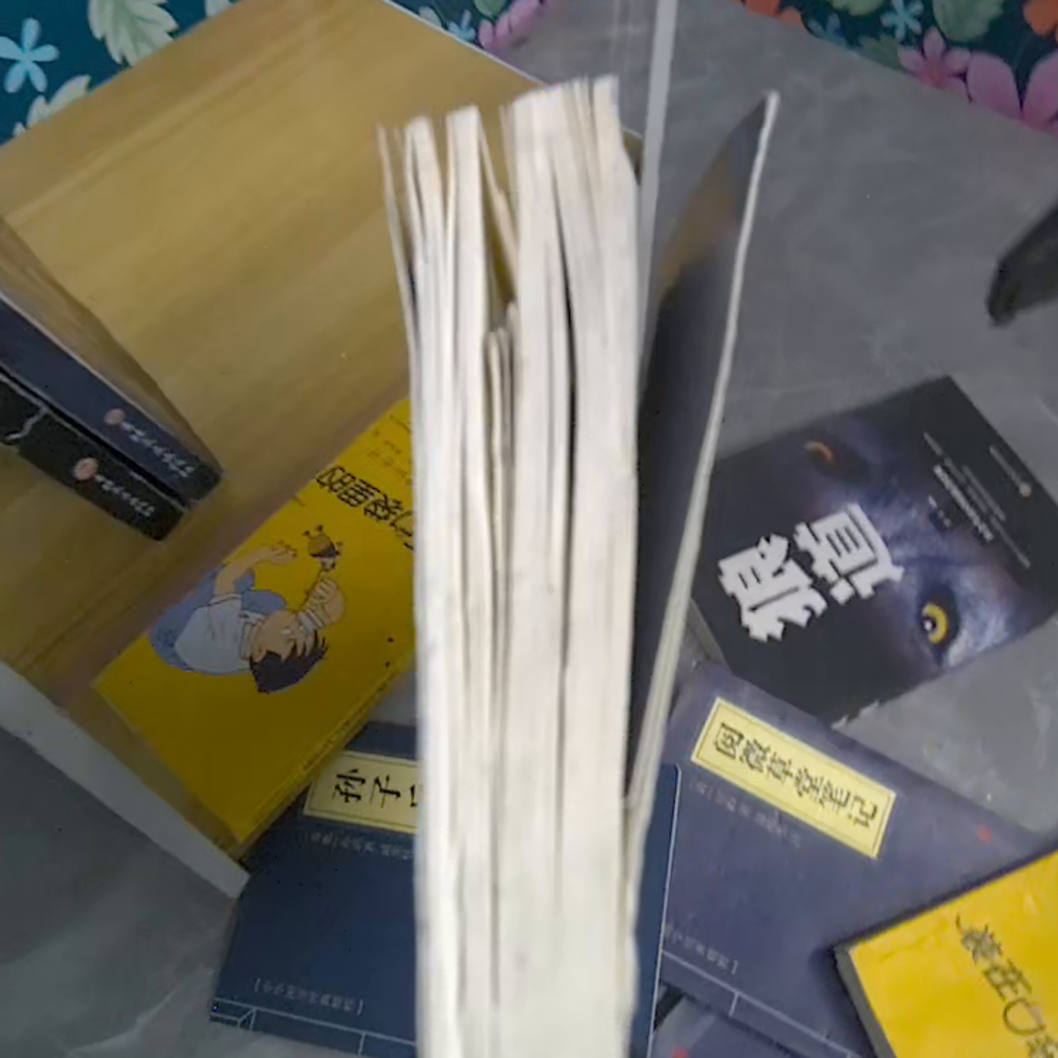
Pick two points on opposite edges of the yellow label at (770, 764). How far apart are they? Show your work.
Actual size ≈ 9.2 cm
Opposite edges: (703, 728), (885, 827)
Size in pixels = √((885 - 703)² + (827 - 728)²) = 207 px
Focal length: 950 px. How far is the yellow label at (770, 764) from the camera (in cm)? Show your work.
Distance = focal length × actual size / size in pixels = 950 × 9.2 / 207 = 42.2 cm
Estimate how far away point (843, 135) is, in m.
0.718
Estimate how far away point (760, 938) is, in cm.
40.7
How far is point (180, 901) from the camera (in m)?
0.435
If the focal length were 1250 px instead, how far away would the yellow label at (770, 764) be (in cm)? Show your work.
Distance = focal length × actual size / size in pixels = 1250 × 9.2 / 207 = 55.6 cm
